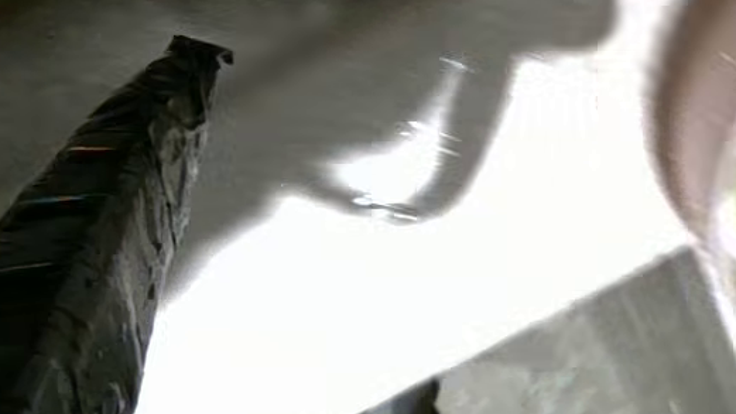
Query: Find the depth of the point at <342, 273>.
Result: 10.0 in.
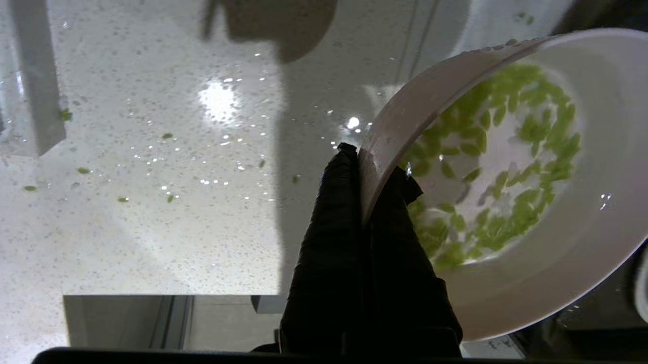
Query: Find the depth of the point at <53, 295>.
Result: 12.5 in.
